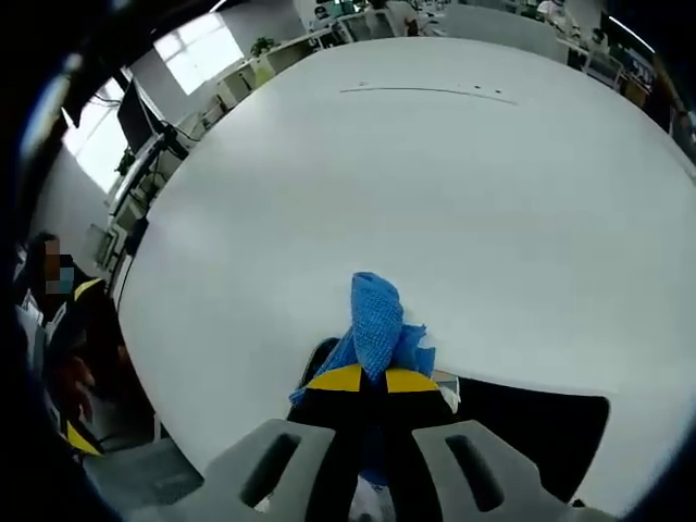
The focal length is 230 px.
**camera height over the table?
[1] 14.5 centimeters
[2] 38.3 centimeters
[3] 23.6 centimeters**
[1] 14.5 centimeters

